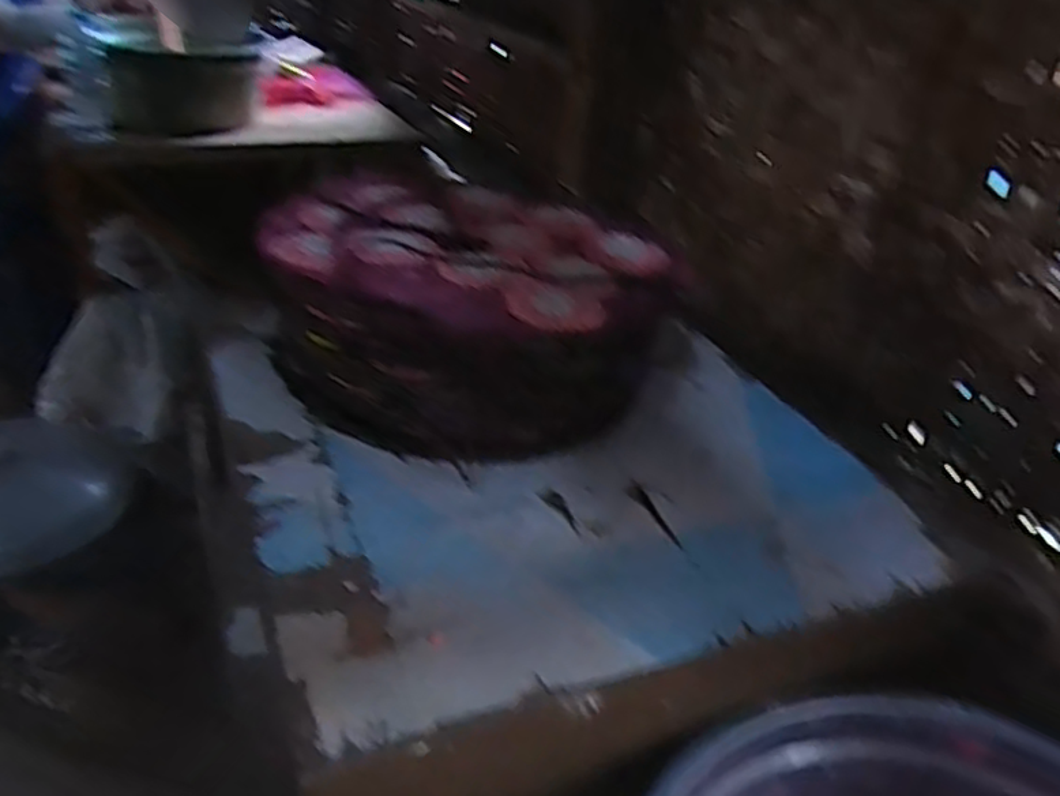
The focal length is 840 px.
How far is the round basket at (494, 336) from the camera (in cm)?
78.0
